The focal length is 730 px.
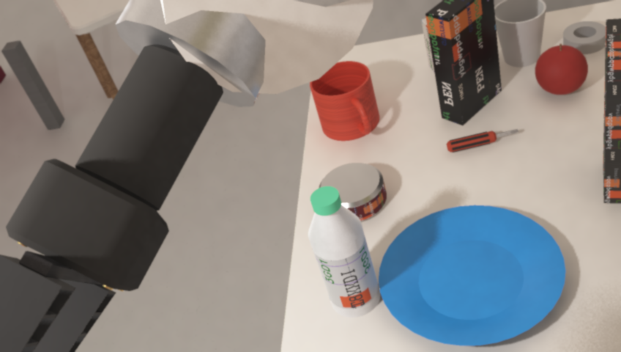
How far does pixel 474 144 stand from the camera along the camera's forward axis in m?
0.979

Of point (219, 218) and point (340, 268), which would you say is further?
point (219, 218)

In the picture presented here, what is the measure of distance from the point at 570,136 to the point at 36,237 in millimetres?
789

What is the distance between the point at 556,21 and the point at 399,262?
1.804ft

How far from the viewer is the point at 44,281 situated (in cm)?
29.2

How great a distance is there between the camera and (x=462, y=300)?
80.0 cm

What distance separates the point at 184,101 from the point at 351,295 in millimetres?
480

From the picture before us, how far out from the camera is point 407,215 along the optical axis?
3.028 feet

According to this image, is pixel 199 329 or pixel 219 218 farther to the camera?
pixel 219 218

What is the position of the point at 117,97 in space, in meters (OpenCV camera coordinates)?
(-0.096, -0.039, 0.364)

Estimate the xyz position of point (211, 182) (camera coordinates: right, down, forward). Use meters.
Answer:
(-0.302, 0.019, 2.239)

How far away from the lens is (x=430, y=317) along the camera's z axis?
30.92 inches

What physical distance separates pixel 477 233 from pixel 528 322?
0.146 meters

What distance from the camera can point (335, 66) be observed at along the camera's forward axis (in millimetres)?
1082

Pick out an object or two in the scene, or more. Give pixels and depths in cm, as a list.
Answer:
- cup [520,34]: 105.4 cm
- box [464,56]: 97.2 cm
- can [358,188]: 93.0 cm
- bottle [342,255]: 75.8 cm

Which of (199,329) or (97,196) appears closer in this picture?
(97,196)

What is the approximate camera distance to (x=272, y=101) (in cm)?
249.1

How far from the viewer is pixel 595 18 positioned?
1.148 meters
